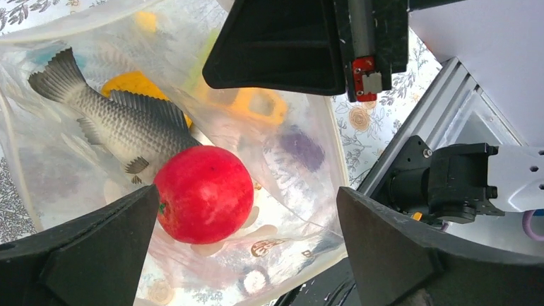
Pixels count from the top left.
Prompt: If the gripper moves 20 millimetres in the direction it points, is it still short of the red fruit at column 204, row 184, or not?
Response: yes

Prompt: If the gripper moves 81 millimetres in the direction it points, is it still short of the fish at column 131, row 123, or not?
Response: yes

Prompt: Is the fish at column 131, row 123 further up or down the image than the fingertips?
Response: up

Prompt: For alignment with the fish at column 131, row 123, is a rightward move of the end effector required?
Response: no

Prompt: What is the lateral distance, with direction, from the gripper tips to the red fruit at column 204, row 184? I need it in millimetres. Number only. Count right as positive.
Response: -31

